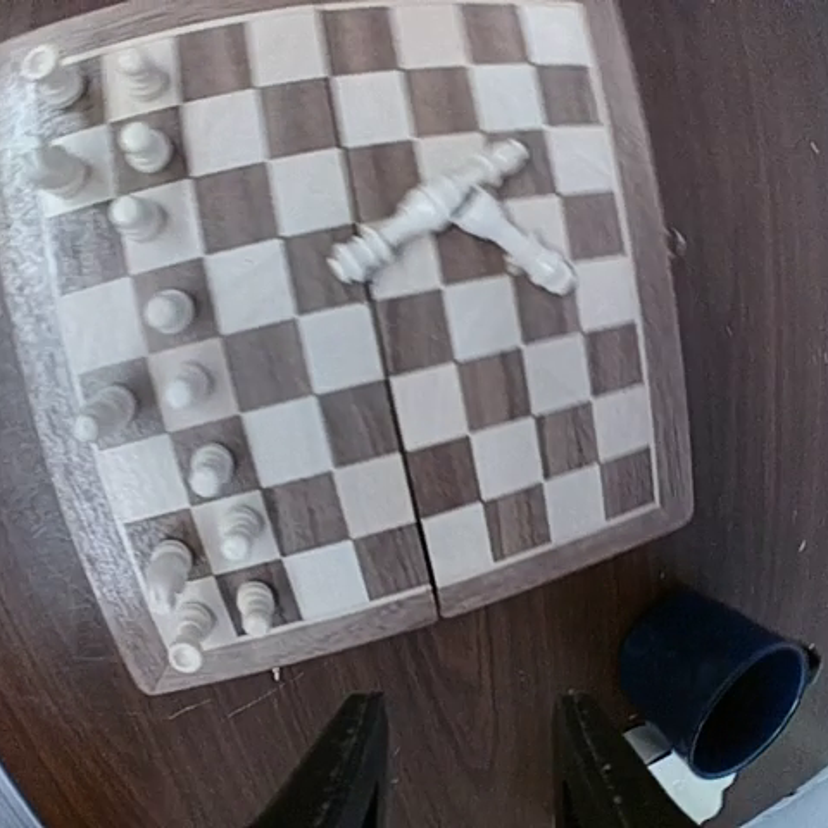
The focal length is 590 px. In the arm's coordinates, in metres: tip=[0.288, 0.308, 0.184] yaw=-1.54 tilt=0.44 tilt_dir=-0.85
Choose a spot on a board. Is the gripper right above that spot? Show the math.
Board: pixel (445, 435)
Where the gripper would land: (345, 500)
Error right in the picture ≈ 0.043 m
Error up in the picture ≈ 0.023 m
Picture right, in the arm's axes = (cos(yaw), sin(yaw)) = (cos(-1.54), sin(-1.54)) = (0.031, -1.000)
Picture up, in the arm's axes = (-sin(yaw), cos(yaw)) = (1.000, 0.031)
Move = error right × picture right + error up × picture up = 0.043 × (0.031, -1.000) + 0.023 × (1.000, 0.031) = (0.024, -0.042) m
Goal = tip + move = (0.288, 0.308) + (0.024, -0.042) = (0.312, 0.266) m
Distance to move = √(0.024² + (-0.042)²) = 0.048 m
Lined up (within 0.02 m)? 0.048 ≥ 0.02, so no
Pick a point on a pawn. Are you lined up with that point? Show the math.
Pawn: pixel (109, 413)
Where the gripper would land: (345, 500)
Error right in the picture ≈ -0.087 m
Error up in the picture ≈ 0.043 m
Picture right, in the arm's axes = (cos(yaw), sin(yaw)) = (cos(-1.54), sin(-1.54)) = (0.031, -1.000)
Picture up, in the arm's axes = (-sin(yaw), cos(yaw)) = (1.000, 0.031)
Move = error right × picture right + error up × picture up = -0.087 × (0.031, -1.000) + 0.043 × (1.000, 0.031) = (0.040, 0.088) m
Goal = tip + move = (0.288, 0.308) + (0.040, 0.088) = (0.328, 0.396) m
Distance to move = √(0.040² + 0.088²) = 0.097 m
Lined up (within 0.02 m)? 0.097 ≥ 0.02, so no
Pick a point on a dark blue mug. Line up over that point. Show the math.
Dark blue mug: pixel (706, 673)
Where the gripper would land: (345, 500)
Error right in the picture ≈ 0.163 m
Error up in the picture ≈ -0.104 m
Picture right, in the arm's axes = (cos(yaw), sin(yaw)) = (cos(-1.54), sin(-1.54)) = (0.031, -1.000)
Picture up, in the arm's axes = (-sin(yaw), cos(yaw)) = (1.000, 0.031)
Move = error right × picture right + error up × picture up = 0.163 × (0.031, -1.000) + (-0.104) × (1.000, 0.031) = (-0.099, -0.166) m
Goal = tip + move = (0.288, 0.308) + (-0.099, -0.166) = (0.189, 0.142) m
Distance to move = √((-0.099)² + (-0.166)²) = 0.193 m
Lined up before the move (within 0.02 m)? 0.193 ≥ 0.02, so no
